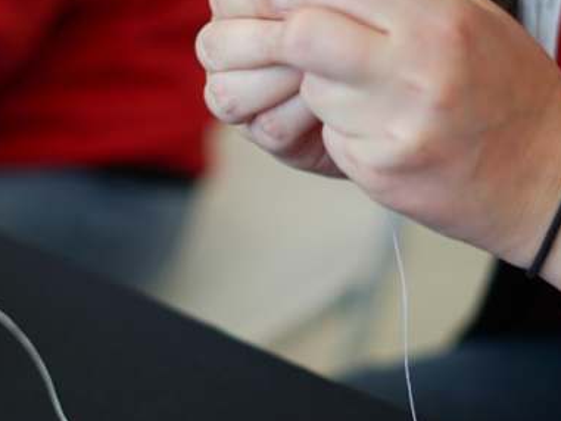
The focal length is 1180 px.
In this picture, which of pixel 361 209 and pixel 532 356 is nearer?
pixel 532 356

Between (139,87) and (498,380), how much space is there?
48cm

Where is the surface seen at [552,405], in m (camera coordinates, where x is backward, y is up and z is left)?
(-0.93, -0.15, -0.21)

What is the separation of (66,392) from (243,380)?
0.33 feet

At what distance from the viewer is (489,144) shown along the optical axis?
1.81 ft

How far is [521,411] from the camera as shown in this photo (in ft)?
3.04

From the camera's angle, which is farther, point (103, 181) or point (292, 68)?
point (103, 181)

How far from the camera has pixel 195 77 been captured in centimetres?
122

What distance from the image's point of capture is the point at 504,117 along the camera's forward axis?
55 cm

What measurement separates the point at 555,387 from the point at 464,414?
0.08 m

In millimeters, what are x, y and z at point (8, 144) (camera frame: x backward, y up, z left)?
(-1170, 67, 275)

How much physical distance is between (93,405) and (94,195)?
22.6 inches

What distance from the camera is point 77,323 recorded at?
678 millimetres

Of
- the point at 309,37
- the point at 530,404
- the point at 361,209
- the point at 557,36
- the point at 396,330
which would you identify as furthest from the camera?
the point at 396,330

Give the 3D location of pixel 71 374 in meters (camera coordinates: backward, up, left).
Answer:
(-0.64, -0.09, 0.12)

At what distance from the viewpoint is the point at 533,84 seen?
558mm

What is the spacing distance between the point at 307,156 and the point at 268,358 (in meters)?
0.12

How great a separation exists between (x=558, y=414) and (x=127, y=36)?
0.56 m

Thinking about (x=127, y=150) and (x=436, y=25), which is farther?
(x=127, y=150)

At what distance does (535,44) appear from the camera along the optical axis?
564 mm

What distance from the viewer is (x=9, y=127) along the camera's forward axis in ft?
3.85

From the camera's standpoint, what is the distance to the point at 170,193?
48.2 inches

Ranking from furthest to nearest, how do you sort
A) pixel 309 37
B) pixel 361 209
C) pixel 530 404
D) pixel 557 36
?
pixel 361 209
pixel 530 404
pixel 557 36
pixel 309 37
